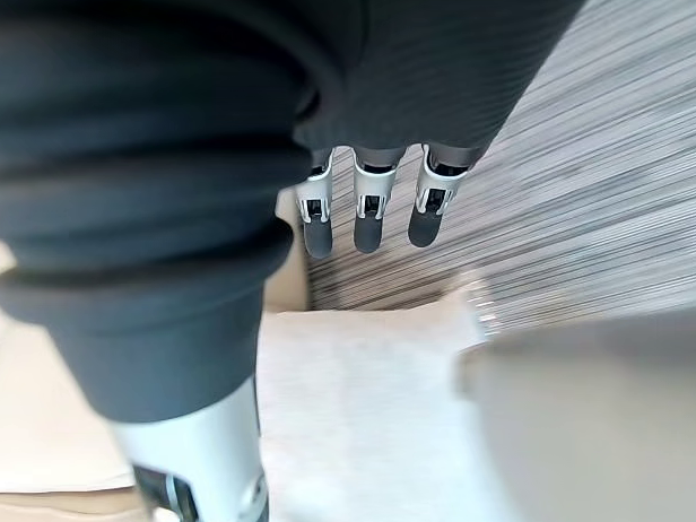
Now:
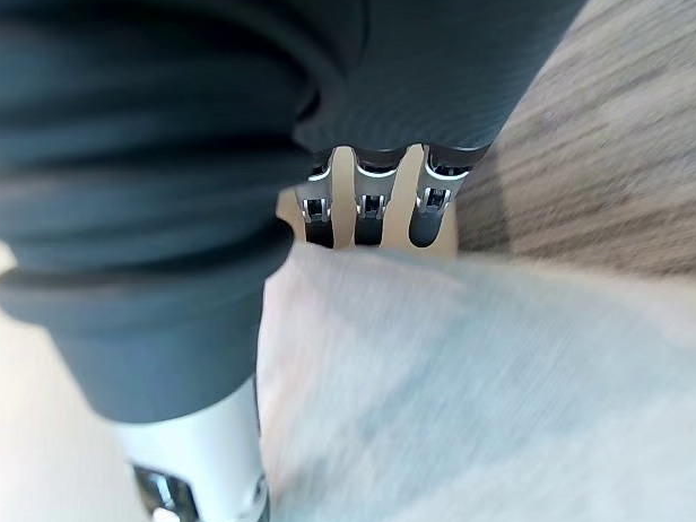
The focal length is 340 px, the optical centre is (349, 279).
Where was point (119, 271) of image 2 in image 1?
on the gripper
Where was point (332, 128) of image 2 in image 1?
on the gripper
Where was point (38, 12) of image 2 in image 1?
on the gripper
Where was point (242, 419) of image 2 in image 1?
on the gripper
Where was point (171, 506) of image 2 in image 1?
on the gripper
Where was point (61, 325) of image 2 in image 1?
on the gripper
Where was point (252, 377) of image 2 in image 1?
on the gripper
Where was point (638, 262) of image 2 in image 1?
[403, 281]
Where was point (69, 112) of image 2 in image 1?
on the gripper
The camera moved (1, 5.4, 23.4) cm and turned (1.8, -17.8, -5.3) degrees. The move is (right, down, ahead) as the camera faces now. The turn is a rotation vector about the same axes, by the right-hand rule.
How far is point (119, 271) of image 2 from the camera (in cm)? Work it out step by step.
In image 1: it moves with the camera, so can't triangulate
Estimated depth: about 5.2 cm
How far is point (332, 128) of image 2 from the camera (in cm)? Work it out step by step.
In image 1: it moves with the camera, so can't triangulate
Estimated depth: about 7.9 cm
